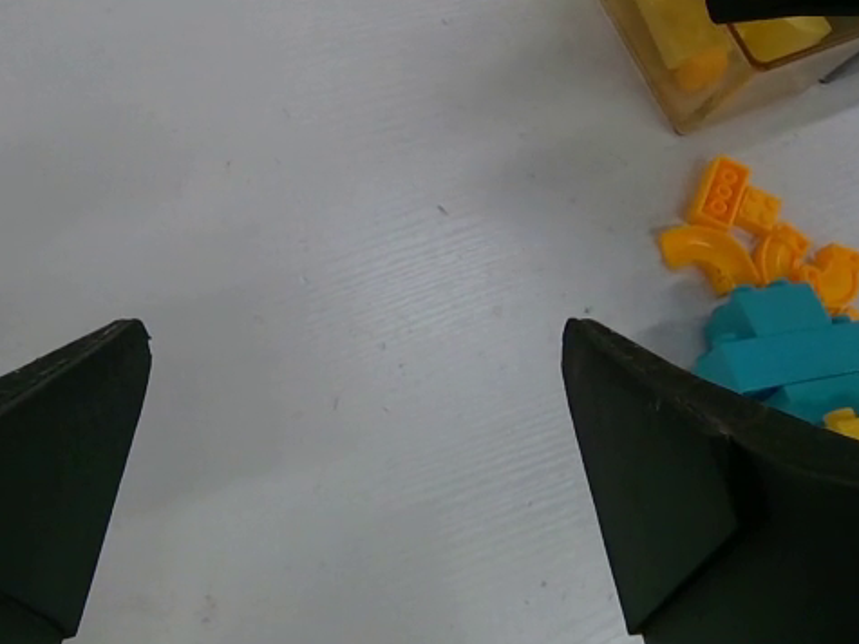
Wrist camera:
Not the length, the width: how wide is the orange curved lego at x=783, y=246, in meters? Digits only. 0.019
